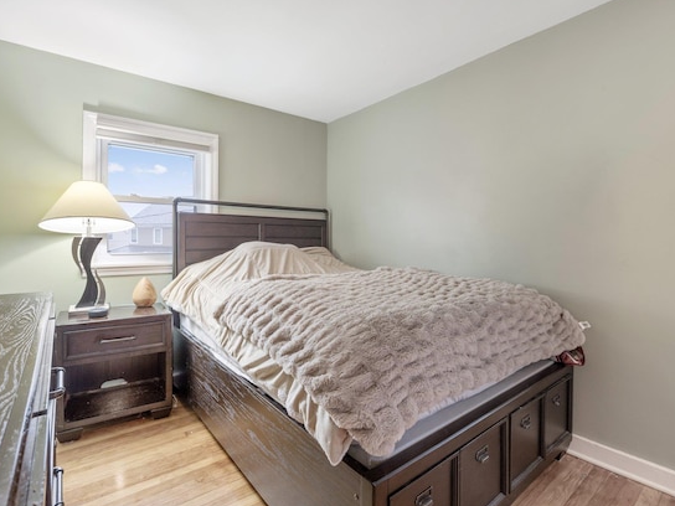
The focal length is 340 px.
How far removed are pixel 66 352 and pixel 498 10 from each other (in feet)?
9.61

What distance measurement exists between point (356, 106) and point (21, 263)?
2741 mm

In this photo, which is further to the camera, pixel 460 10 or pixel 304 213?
pixel 304 213

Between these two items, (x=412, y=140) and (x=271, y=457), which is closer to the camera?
(x=271, y=457)

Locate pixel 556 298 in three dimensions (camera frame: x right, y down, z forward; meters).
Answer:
(1.20, 0.25, 1.96)

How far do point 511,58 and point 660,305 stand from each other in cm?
157

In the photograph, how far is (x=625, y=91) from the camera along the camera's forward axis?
1.74m

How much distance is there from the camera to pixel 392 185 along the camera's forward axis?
286cm

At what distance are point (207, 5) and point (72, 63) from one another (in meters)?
1.17

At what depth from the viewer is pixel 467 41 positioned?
2106 millimetres

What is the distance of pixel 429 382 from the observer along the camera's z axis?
1.04 metres

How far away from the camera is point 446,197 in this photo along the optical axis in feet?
8.13

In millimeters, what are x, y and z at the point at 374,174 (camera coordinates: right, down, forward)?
(313, -692, 3023)

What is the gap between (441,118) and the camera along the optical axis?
2.51 m

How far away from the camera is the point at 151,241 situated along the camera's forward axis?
2.58 metres

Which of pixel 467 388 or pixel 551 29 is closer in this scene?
pixel 467 388

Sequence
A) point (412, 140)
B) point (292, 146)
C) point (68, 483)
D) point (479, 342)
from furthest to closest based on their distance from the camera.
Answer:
point (292, 146) > point (412, 140) > point (68, 483) > point (479, 342)

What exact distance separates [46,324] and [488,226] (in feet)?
7.42

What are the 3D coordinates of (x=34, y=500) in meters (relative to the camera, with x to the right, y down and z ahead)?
(-0.33, 0.27, 0.36)

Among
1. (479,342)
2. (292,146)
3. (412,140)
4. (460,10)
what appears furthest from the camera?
(292,146)

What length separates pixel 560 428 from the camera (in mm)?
1773

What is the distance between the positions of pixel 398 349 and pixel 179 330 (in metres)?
1.83

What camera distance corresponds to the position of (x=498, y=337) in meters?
1.35
